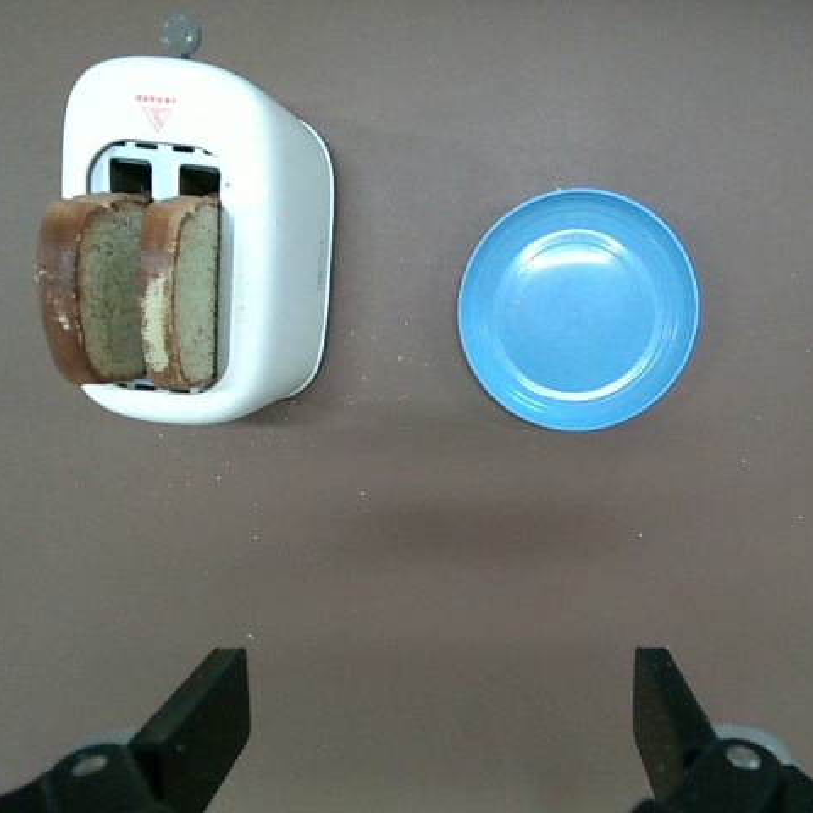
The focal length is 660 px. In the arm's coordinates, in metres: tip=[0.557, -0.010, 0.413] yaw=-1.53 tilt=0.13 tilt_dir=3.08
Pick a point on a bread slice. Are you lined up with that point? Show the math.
Bread slice: pixel (90, 232)
Going straight down, the gripper lands at: (479, 386)
Error right in the picture ≈ -0.196 m
Error up in the picture ≈ 0.118 m
Picture right, in the arm's axes = (cos(yaw), sin(yaw)) = (cos(-1.53), sin(-1.53)) = (0.041, -0.999)
Picture up, in the arm's axes = (-sin(yaw), cos(yaw)) = (0.999, 0.041)
Move = error right × picture right + error up × picture up = -0.196 × (0.041, -0.999) + 0.118 × (0.999, 0.041) = (0.110, 0.201) m
New position = tip + move = (0.557, -0.010) + (0.110, 0.201) = (0.667, 0.191) m
Length of the move = √(0.110² + 0.201²) = 0.229 m
Lined up (within 0.02 m)? 0.229 ≥ 0.02, so no
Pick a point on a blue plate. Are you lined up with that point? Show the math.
Blue plate: pixel (578, 288)
Going straight down, the gripper lands at: (479, 386)
Error right in the picture ≈ 0.084 m
Error up in the picture ≈ 0.079 m
Picture right, in the arm's axes = (cos(yaw), sin(yaw)) = (cos(-1.53), sin(-1.53)) = (0.041, -0.999)
Picture up, in the arm's axes = (-sin(yaw), cos(yaw)) = (0.999, 0.041)
Move = error right × picture right + error up × picture up = 0.084 × (0.041, -0.999) + 0.079 × (0.999, 0.041) = (0.082, -0.081) m
New position = tip + move = (0.557, -0.010) + (0.082, -0.081) = (0.639, -0.091) m
Length of the move = √(0.082² + (-0.081)²) = 0.115 m
Lined up (within 0.02 m)? 0.115 ≥ 0.02, so no
